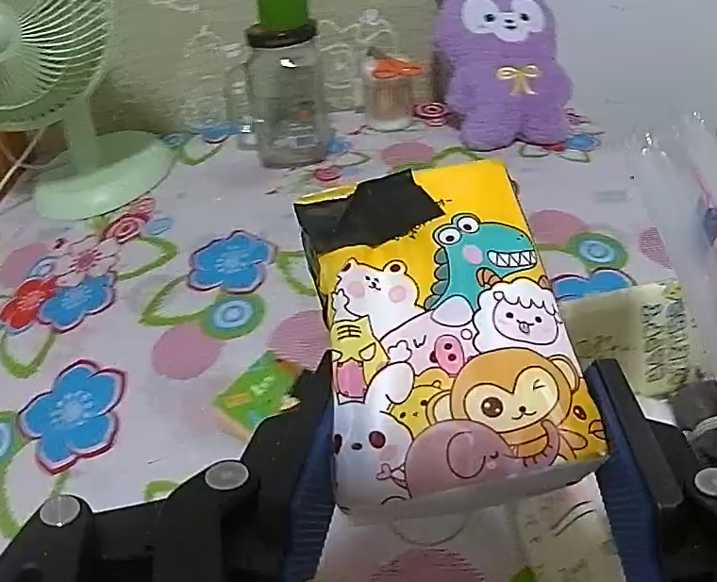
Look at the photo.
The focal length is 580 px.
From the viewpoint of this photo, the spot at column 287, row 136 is 57 cm away.
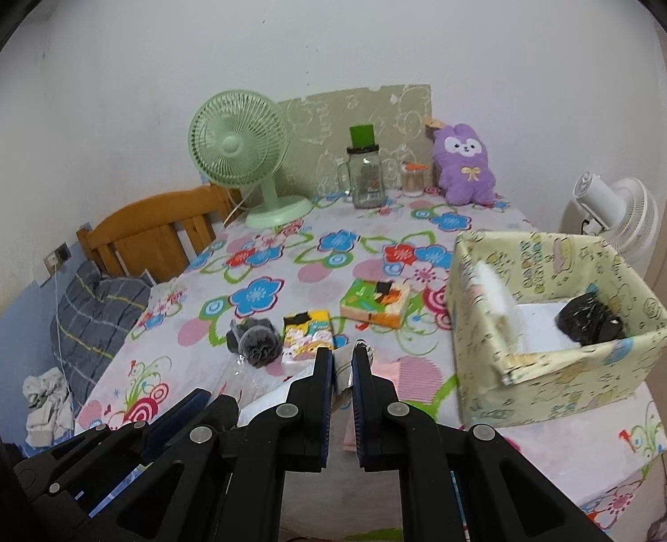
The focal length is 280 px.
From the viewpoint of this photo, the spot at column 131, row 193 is 81 cm away.
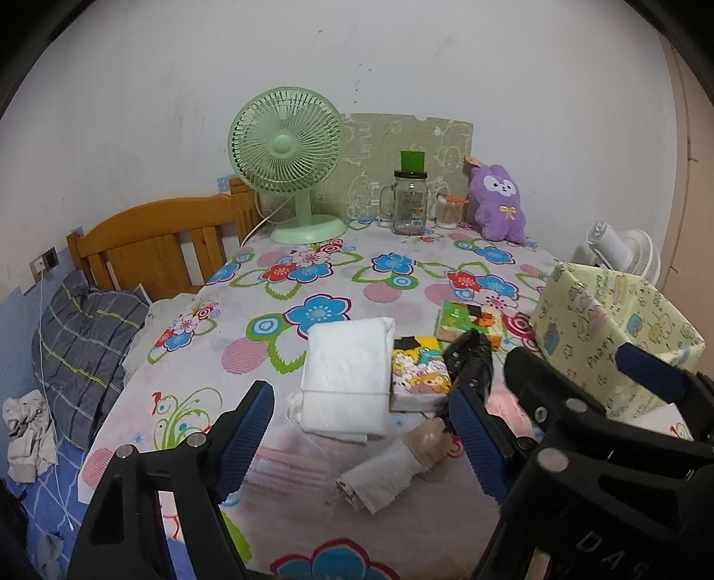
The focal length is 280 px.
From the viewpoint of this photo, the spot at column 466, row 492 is 16 cm away.
